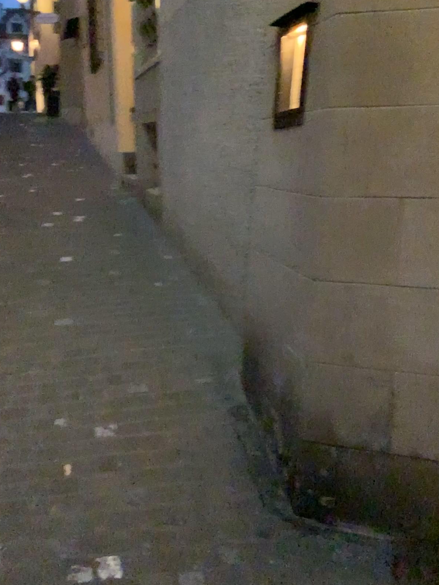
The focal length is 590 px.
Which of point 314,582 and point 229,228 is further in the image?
point 229,228

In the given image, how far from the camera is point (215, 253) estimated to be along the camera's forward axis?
3.85 m

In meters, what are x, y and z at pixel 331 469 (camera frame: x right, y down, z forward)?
(0.41, 0.65, 2.19)

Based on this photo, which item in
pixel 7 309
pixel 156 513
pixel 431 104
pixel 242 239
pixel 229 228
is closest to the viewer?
pixel 431 104

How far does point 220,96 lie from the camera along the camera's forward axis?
344cm

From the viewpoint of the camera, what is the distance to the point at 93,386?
2.98 meters

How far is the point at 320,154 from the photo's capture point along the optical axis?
204cm

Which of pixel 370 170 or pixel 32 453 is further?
pixel 32 453

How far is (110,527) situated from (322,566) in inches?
28.9

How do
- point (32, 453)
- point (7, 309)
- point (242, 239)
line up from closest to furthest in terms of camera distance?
point (32, 453), point (242, 239), point (7, 309)

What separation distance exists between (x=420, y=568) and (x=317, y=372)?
0.78 m

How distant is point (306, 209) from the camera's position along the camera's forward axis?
2097 millimetres

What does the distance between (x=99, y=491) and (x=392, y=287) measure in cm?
132

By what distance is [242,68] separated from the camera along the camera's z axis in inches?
121

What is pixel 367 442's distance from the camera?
83.7 inches

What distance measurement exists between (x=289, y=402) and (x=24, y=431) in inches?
45.7

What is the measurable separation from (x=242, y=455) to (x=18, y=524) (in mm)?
912

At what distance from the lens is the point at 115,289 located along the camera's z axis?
4.21 m

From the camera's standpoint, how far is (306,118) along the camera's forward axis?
6.76 ft

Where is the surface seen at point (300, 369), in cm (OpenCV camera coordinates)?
(30, 29, 221)

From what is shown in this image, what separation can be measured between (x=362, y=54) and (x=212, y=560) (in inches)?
69.3

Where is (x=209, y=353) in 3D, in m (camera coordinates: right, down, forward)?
(-0.05, 0.34, 3.33)
